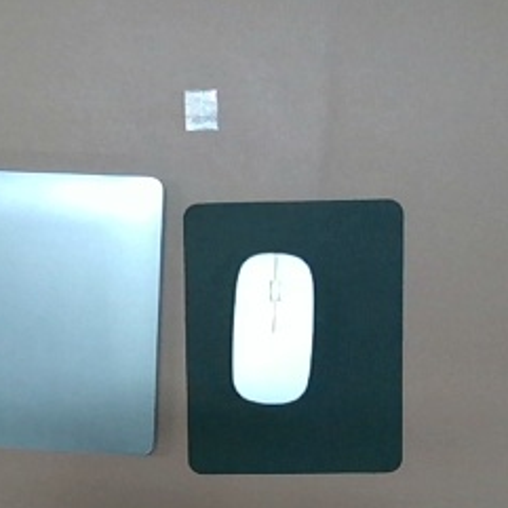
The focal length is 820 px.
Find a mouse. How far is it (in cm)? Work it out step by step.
Pixel: (275, 329)
Opposite edges: (272, 254), (272, 403)
Size in pixels = 403 − 254 = 149 px
True size ≈ 11.4 cm
Depth = focal length × true size ÷ size in pixels = 820 × 11.4 ÷ 149 = 62.7 cm
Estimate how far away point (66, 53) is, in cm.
61.0
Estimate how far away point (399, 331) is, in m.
0.614
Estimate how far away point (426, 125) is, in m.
0.600
